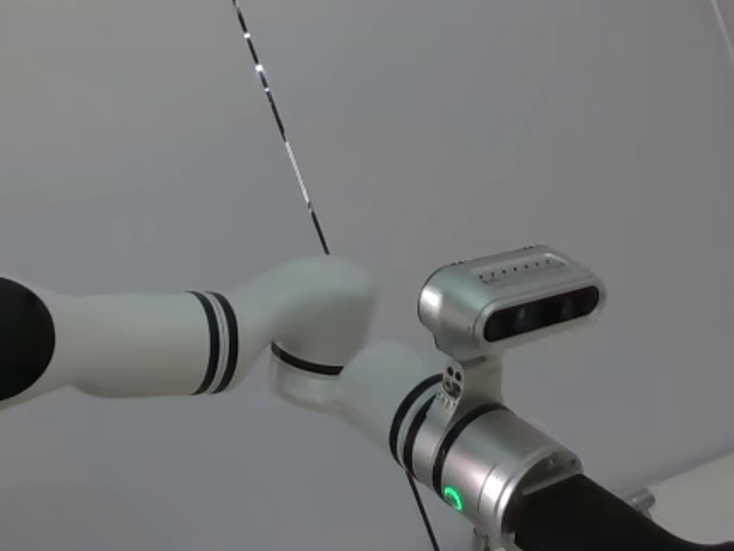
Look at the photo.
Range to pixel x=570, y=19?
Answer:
The depth is 92.5 centimetres.
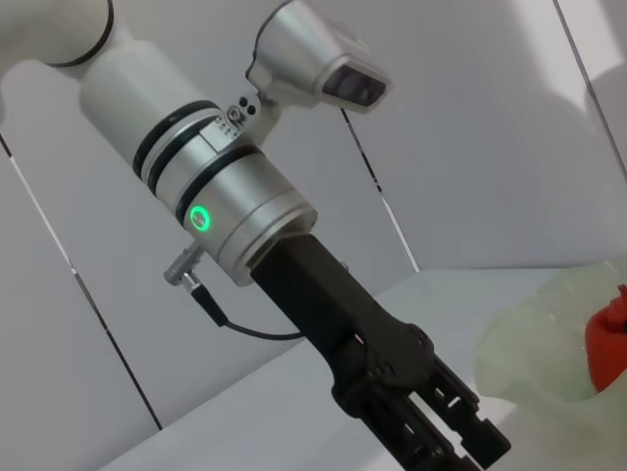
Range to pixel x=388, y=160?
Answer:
The depth is 98.5 centimetres.
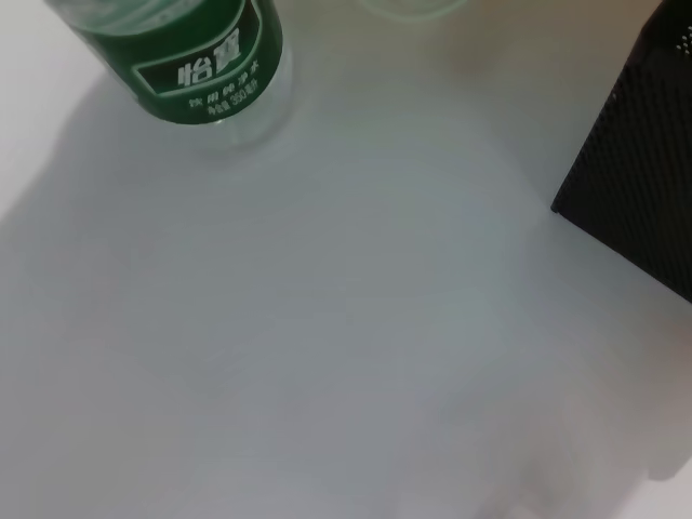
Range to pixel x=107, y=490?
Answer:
The depth is 22.8 centimetres.
